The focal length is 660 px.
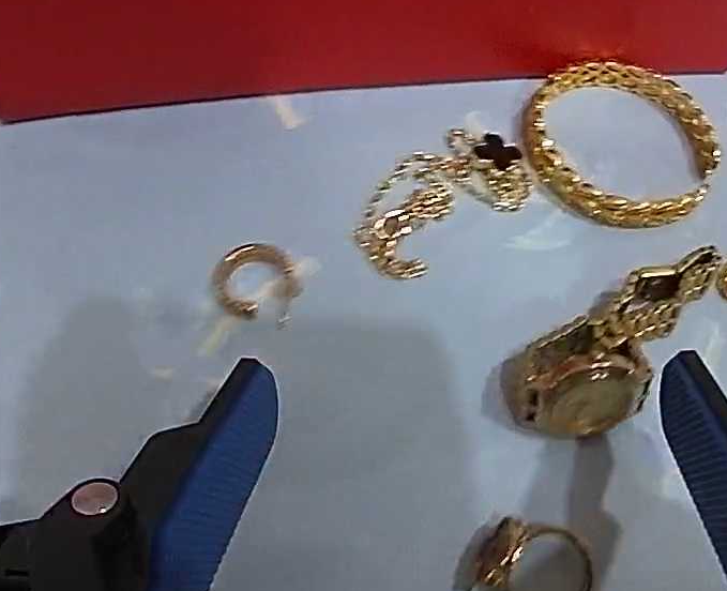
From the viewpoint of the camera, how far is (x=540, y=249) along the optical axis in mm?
156

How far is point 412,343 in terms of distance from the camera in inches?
5.62

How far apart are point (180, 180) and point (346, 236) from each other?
0.04 m

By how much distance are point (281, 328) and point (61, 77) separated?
90 millimetres

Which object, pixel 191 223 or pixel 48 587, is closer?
pixel 48 587

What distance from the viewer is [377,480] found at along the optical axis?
0.13 m

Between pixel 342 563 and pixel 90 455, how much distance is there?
0.180ft

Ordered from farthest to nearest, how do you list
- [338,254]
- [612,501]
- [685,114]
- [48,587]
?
[685,114], [338,254], [612,501], [48,587]

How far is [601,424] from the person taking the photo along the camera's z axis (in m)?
0.13

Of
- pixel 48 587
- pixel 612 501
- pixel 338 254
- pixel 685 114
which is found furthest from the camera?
pixel 685 114

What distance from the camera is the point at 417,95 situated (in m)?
0.18

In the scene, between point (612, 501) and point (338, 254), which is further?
point (338, 254)

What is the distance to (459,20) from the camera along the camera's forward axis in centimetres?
16.0

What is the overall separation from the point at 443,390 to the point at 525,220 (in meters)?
0.05

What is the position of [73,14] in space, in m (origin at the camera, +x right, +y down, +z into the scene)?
(-0.074, -0.065, 0.140)

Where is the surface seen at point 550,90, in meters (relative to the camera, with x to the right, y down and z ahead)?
(0.053, -0.058, 0.175)

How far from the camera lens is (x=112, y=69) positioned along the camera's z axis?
158mm

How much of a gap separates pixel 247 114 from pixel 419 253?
0.204 ft

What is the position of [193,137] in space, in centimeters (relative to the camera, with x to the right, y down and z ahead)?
(-4.6, -4.0, 16.8)

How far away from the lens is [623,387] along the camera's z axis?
124mm

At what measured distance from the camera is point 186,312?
14.4cm

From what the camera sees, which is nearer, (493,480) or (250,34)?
(493,480)

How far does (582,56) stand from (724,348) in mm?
95
